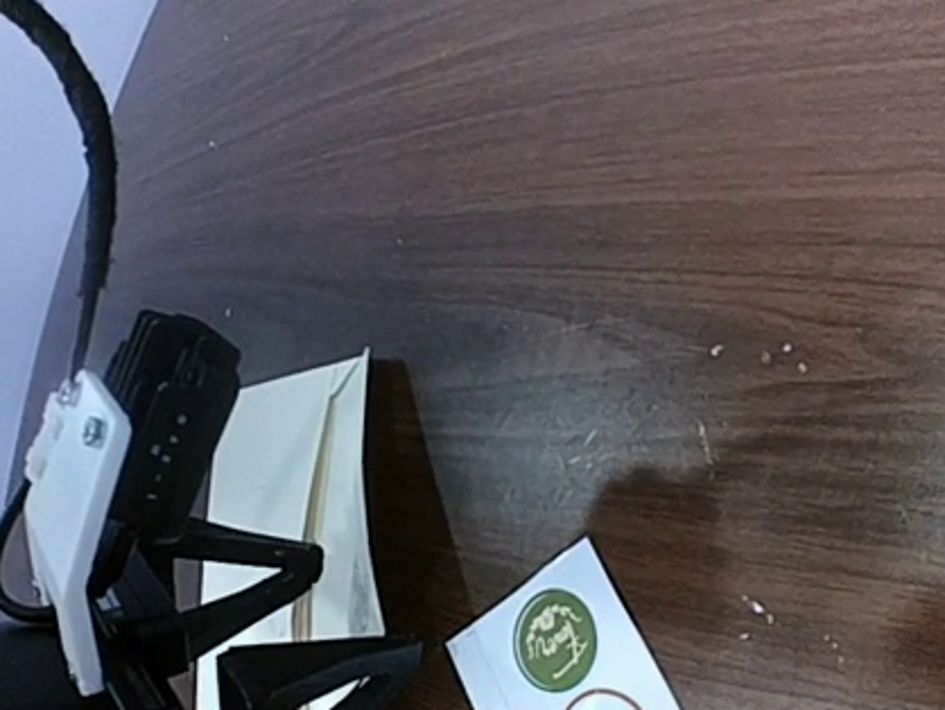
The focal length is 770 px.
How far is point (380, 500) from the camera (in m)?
0.297
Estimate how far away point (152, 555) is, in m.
0.227
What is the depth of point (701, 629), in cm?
20.3
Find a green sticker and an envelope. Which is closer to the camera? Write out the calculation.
Green sticker: pixel (555, 625), depth: about 23.4 cm
Envelope: pixel (288, 455), depth: about 34.1 cm
Comparison: 23.4 < 34.1
Closer to the camera: green sticker
